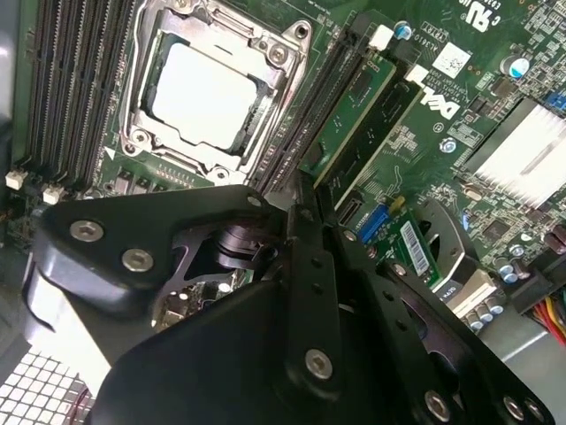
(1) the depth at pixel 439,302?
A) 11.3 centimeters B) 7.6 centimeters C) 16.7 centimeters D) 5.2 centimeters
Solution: A)
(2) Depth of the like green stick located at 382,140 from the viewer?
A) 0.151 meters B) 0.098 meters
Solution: A)
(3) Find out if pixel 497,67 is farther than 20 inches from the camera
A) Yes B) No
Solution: B)
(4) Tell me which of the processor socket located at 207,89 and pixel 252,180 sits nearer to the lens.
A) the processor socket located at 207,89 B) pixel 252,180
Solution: A)
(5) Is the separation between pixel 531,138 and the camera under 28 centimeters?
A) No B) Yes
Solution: B)
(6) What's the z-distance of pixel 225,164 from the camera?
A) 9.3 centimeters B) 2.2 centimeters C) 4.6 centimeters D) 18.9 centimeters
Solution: D)
